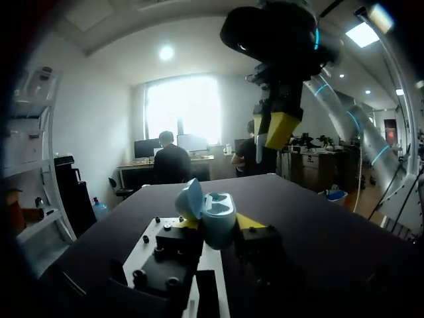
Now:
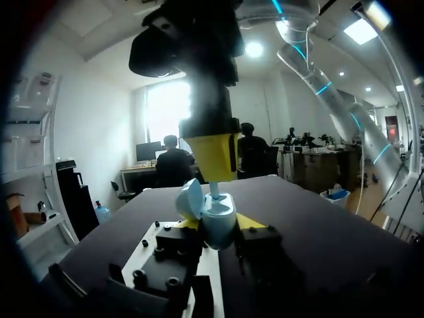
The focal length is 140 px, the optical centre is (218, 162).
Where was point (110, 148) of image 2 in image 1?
[108, 145]
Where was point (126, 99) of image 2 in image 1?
[126, 95]
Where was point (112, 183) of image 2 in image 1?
[110, 179]
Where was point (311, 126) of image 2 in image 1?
[309, 126]
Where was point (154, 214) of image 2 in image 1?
[153, 210]
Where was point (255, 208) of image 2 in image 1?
[254, 206]
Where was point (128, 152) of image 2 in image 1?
[127, 149]
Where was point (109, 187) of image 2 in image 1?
[107, 183]
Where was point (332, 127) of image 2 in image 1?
[331, 128]
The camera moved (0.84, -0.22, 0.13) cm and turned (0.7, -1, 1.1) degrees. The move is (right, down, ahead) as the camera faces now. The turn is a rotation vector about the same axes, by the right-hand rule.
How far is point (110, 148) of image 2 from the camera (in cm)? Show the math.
Same point in image 1: (108, 145)
Lens distortion: too large to triangulate
Estimated depth: about 178.9 cm
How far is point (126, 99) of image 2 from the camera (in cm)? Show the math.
Same point in image 1: (126, 95)
Lens distortion: too large to triangulate
Estimated depth: about 220.0 cm
